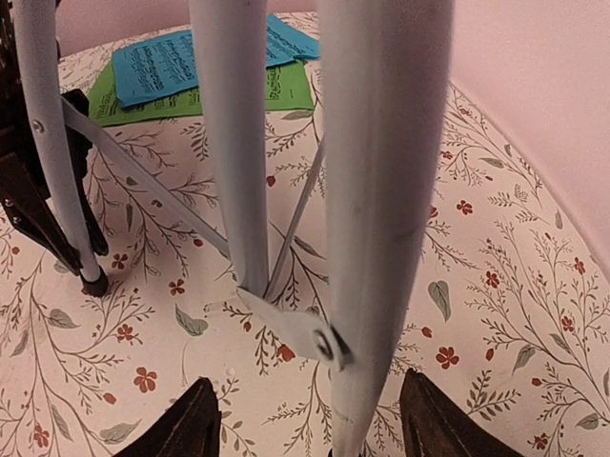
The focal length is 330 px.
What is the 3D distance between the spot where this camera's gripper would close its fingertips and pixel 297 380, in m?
0.101

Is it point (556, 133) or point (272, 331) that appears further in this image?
point (556, 133)

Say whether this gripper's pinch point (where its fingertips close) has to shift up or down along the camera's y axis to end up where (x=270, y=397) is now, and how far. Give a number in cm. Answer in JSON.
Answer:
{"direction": "down", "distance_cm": 5.1}

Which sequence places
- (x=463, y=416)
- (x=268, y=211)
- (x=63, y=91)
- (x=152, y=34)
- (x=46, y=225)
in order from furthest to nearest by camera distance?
(x=152, y=34)
(x=63, y=91)
(x=268, y=211)
(x=46, y=225)
(x=463, y=416)

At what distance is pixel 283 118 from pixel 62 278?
0.259 metres

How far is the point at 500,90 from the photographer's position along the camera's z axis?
36.8cm

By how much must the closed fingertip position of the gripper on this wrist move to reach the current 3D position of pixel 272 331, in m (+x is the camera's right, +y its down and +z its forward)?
(-0.023, 0.015, 0.108)

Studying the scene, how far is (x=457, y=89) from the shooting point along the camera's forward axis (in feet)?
1.354

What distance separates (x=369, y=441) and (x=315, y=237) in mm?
150

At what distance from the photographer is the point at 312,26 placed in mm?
494

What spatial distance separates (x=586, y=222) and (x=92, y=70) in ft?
2.331

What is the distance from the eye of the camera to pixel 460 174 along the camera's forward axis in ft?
0.992

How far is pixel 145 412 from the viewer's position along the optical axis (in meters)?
0.161

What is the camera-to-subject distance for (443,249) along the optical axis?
248mm

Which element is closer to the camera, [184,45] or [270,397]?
[270,397]

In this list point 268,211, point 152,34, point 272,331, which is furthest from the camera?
point 152,34

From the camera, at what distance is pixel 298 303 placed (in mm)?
215

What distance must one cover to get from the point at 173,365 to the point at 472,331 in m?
0.208

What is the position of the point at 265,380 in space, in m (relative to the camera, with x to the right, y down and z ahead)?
(-0.025, 0.094, 0.183)

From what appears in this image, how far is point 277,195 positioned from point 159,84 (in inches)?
9.55

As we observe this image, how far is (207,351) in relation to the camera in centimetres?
19.0

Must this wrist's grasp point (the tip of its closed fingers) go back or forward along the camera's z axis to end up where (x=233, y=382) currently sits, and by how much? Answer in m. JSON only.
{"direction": "forward", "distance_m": 0.087}

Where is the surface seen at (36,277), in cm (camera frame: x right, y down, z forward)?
(-22.1, 4.2, 20.1)

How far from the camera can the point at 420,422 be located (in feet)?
0.257

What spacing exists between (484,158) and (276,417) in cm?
32.6

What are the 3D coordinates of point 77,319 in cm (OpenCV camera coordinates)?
(-16.6, 6.7, 18.9)

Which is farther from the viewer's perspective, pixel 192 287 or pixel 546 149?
pixel 546 149
